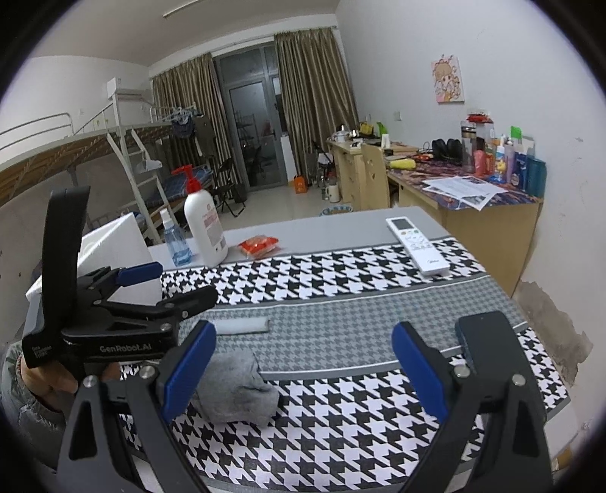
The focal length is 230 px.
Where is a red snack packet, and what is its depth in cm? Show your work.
Position in the image: (255, 247)
Endpoints: (243, 253), (275, 237)
Size in the image = √((275 − 243)² + (253 − 237)²) = 36 px
Real size ≈ 6.8 cm
Depth = focal length × real size / size in the image = 230 × 6.8 / 36 = 43.4 cm
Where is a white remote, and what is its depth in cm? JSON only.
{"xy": [426, 255], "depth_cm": 32.2}
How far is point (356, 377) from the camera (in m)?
0.204
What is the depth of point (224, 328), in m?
0.280
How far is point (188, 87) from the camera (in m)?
2.767
